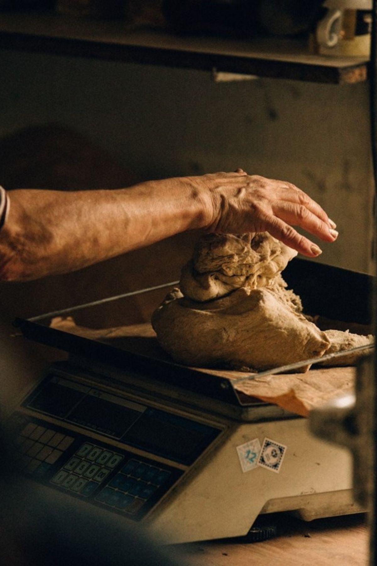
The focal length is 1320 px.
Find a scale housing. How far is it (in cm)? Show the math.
Location: (176, 426)
Edges: (12, 426), (343, 449)
Span in pixels = sqrt((343 - 12)^2 + (449 - 426)^2) = 332 px
Physical span ≈ 36.2 cm
Depth = focal length * physical span / span in pixels = 1320 * 36.2 / 332 = 143.9 cm
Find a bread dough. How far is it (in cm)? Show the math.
Location: (239, 309)
Edges: (172, 292), (367, 343)
Span in pixels = sqrt((367 - 172)^2 + (343 - 292)^2) = 202 px
Physical span ≈ 23.0 cm
Depth = focal length * physical span / span in pixels = 1320 * 23.0 / 202 = 150.3 cm
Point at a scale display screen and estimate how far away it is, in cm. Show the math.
Location: (123, 420)
Edges: (35, 391), (207, 445)
Span in pixels = sqrt((207 - 35)^2 + (445 - 391)^2) = 180 px
Physical span ≈ 20.2 cm
Depth = focal length * physical span / span in pixels = 1320 * 20.2 / 180 = 148.1 cm
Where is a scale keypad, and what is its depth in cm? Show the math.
Location: (90, 467)
Edges: (13, 436), (163, 494)
Span in pixels = sqrt((163 - 13)^2 + (494 - 436)^2) = 161 px
Physical span ≈ 17.6 cm
Depth = focal length * physical span / span in pixels = 1320 * 17.6 / 161 = 144.3 cm
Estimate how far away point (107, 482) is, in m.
1.42
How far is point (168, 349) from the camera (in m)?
1.51
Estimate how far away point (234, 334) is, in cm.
148.0
